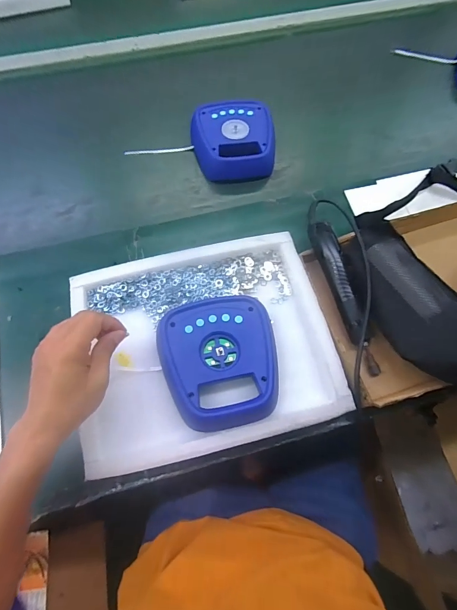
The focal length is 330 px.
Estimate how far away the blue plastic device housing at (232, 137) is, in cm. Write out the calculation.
Edges: (190, 142), (275, 142)
Physical size ~ 16.7 cm
Apparent size = 275 - 190 = 85 px
Depth = focal length * physical size / apparent size = 330 * 16.7 / 85 = 64.8 cm
